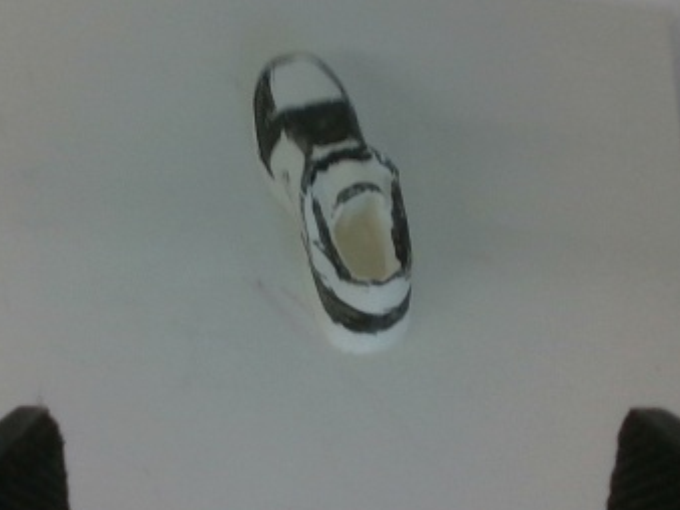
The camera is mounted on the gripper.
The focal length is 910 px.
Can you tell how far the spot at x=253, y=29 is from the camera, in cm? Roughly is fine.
About 53 cm.
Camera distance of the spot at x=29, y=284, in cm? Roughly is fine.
About 45 cm.
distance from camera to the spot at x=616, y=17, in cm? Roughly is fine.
About 56 cm.
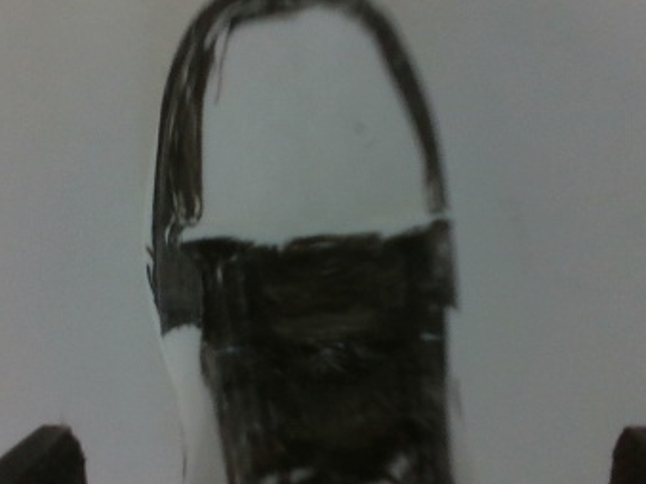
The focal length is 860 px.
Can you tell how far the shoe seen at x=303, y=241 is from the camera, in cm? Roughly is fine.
About 13 cm.
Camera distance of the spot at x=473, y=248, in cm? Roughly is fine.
About 18 cm.
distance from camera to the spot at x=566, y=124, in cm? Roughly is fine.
About 18 cm.
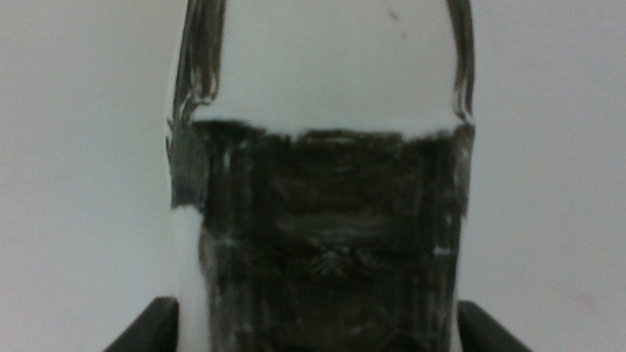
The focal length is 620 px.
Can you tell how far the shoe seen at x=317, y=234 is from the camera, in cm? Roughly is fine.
About 9 cm.
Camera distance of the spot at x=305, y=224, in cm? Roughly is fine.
About 9 cm.
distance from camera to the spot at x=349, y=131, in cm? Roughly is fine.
About 9 cm.
